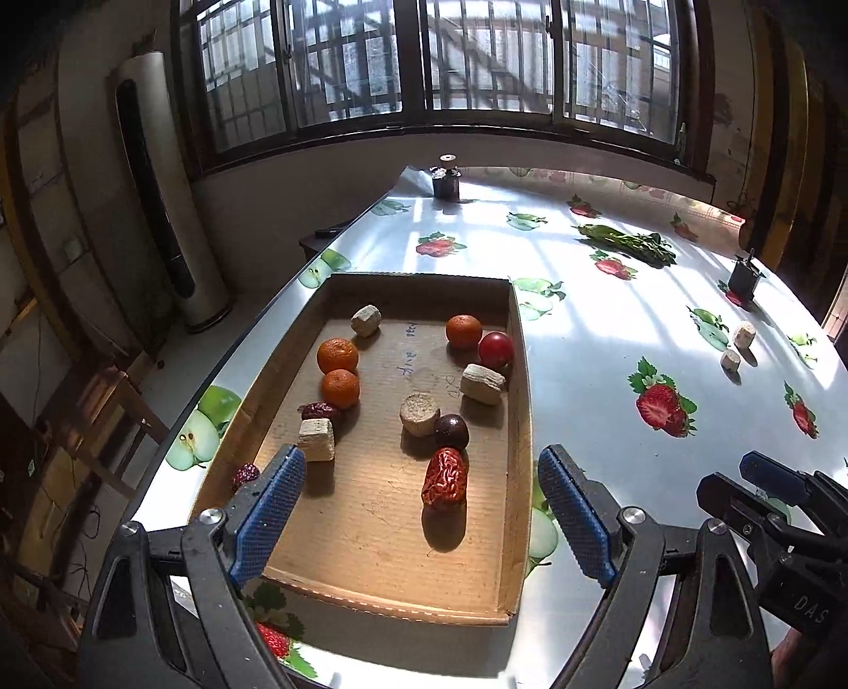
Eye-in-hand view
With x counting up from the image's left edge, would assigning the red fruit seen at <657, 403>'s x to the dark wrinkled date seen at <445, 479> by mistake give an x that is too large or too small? too large
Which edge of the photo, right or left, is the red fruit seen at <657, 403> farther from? left
